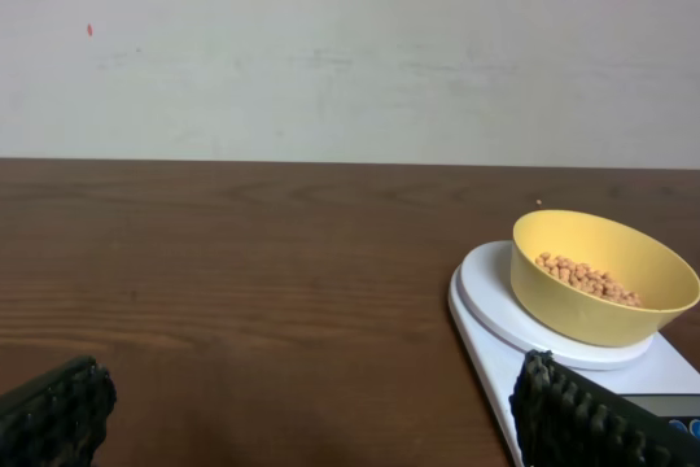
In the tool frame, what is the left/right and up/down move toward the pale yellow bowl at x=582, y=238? Right 22.0 centimeters and down 8.3 centimeters
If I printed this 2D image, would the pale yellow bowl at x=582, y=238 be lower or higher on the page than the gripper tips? Higher
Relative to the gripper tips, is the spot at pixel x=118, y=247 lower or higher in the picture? Higher
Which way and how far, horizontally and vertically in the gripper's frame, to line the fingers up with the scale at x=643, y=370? Right 22.4 centimeters and down 13.7 centimeters
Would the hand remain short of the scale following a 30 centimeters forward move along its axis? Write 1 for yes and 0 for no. 0
